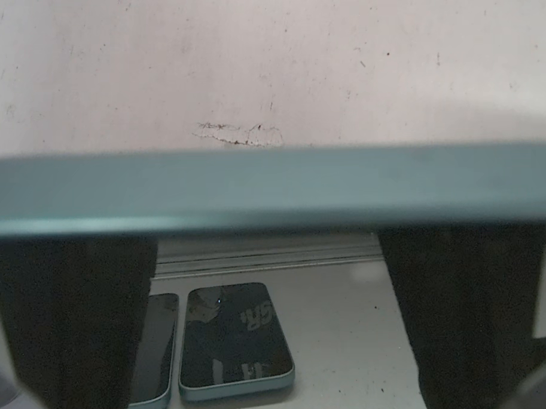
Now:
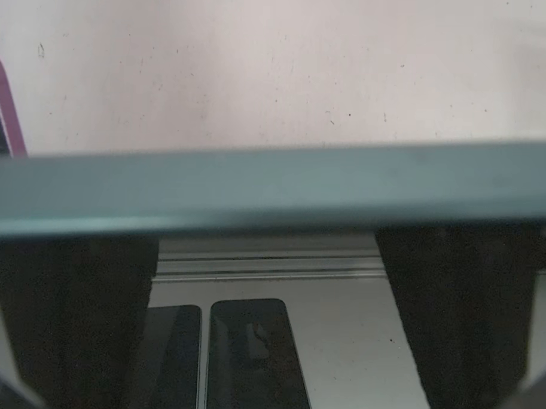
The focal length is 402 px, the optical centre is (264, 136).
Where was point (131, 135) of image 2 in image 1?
[88, 71]
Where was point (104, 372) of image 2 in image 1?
on the gripper
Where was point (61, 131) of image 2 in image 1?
out of view
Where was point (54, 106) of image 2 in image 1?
out of view
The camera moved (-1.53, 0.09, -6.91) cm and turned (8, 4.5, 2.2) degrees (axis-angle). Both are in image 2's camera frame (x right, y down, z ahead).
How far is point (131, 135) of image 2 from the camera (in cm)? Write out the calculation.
Match in image 1: (88, 71)
Lens distortion: small
Without the rotation = (88, 71) rotated by (-8, -4.5, -2.2) degrees = (50, 134)
Shift in x = 50 - 131 = -81 px
Pixels from centre = 50 - 264 = -214 px
Depth = (focal length * move right - pixels from centre * move ahead) / shift = (402 * (-1.53) - (-214) * (-6.91)) / (-81) = (-615.06 - 1478.74) / (-81) = -2093.8 / (-81) = 25.8 cm
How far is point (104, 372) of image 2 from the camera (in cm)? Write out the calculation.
Match in image 1: it moves with the camera, so can't triangulate
Depth by eye ~ 6.8 cm
